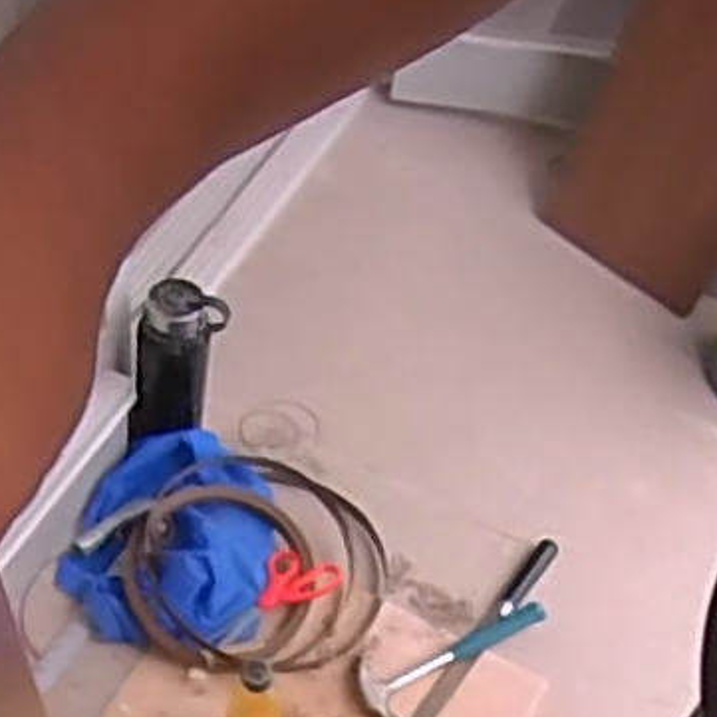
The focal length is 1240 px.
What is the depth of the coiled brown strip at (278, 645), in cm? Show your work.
Edges: (98, 538), (381, 538)
Real size ≈ 33.1 cm
Size in the image = 381 - 98 = 283 px
Depth = focal length × real size / size in the image = 1240 × 33.1 / 283 = 145.0 cm
